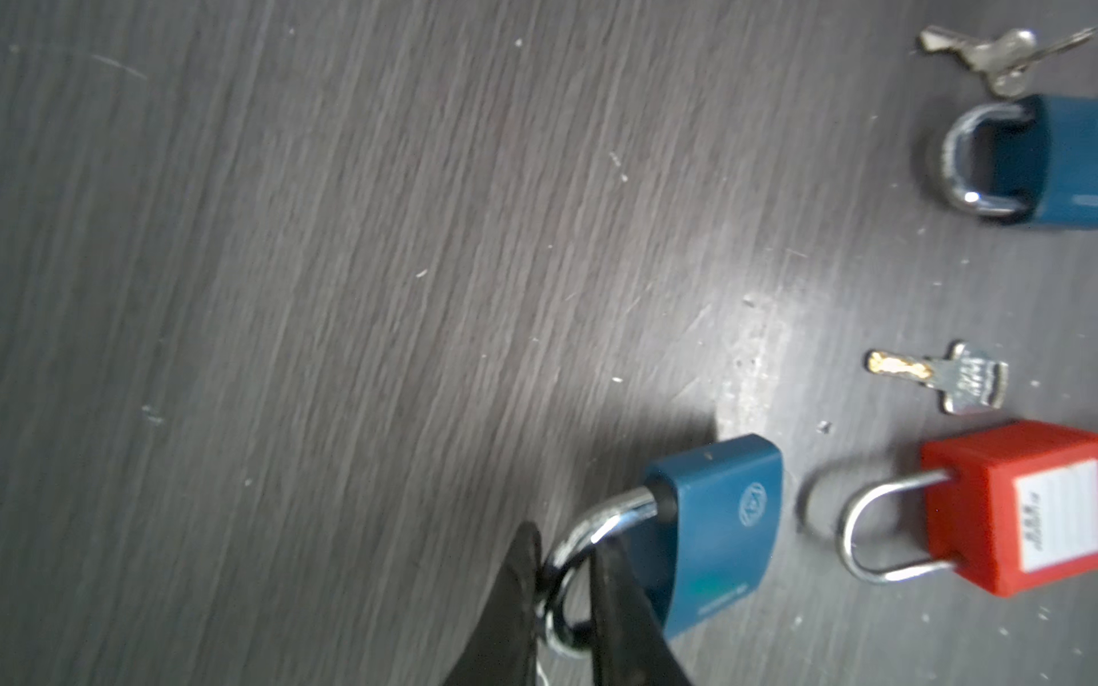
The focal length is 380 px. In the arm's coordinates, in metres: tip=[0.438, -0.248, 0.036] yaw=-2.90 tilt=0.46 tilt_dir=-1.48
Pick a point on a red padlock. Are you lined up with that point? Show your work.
Red padlock: at (1008, 482)
Going straight down, the gripper lands at: (560, 548)
Offset right in the image ≈ 0.131 m
Offset up in the image ≈ 0.009 m
Image right, in the arm's axes = (cos(yaw), sin(yaw)) = (cos(-2.90), sin(-2.90)) = (-0.971, -0.239)
Image up, in the arm's axes = (-sin(yaw), cos(yaw)) = (0.239, -0.971)
Move = offset right · image right + offset up · image up = 0.131 · (-0.971, -0.239) + 0.009 · (0.239, -0.971) = (-0.125, -0.040) m
New position = tip + move = (0.438, -0.248) + (-0.125, -0.040) = (0.313, -0.288) m
Length of the move = √((-0.125)² + (-0.040)²) = 0.131 m
Lined up (within 0.02 m)? 0.131 ≥ 0.02, so no
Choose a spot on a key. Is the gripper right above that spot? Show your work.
Key: at (966, 375)
Going straight down, the gripper lands at: (560, 548)
Offset right in the image ≈ 0.142 m
Offset up in the image ≈ 0.035 m
Image right, in the arm's axes = (cos(yaw), sin(yaw)) = (cos(-2.90), sin(-2.90)) = (-0.971, -0.239)
Image up, in the arm's axes = (-sin(yaw), cos(yaw)) = (0.239, -0.971)
Move = offset right · image right + offset up · image up = 0.142 · (-0.971, -0.239) + 0.035 · (0.239, -0.971) = (-0.130, -0.068) m
New position = tip + move = (0.438, -0.248) + (-0.130, -0.068) = (0.308, -0.316) m
Length of the move = √((-0.130)² + (-0.068)²) = 0.147 m
Lined up (within 0.02 m)? 0.147 ≥ 0.02, so no
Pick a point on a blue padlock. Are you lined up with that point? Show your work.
Blue padlock: at (695, 525)
Going straight down, the gripper lands at: (560, 548)
Offset right in the image ≈ 0.031 m
Offset up in the image ≈ 0.008 m
Image right, in the arm's axes = (cos(yaw), sin(yaw)) = (cos(-2.90), sin(-2.90)) = (-0.971, -0.239)
Image up, in the arm's axes = (-sin(yaw), cos(yaw)) = (0.239, -0.971)
Move = offset right · image right + offset up · image up = 0.031 · (-0.971, -0.239) + 0.008 · (0.239, -0.971) = (-0.028, -0.015) m
New position = tip + move = (0.438, -0.248) + (-0.028, -0.015) = (0.410, -0.263) m
Length of the move = √((-0.028)² + (-0.015)²) = 0.032 m
Lined up (within 0.02 m)? 0.032 ≥ 0.02, so no
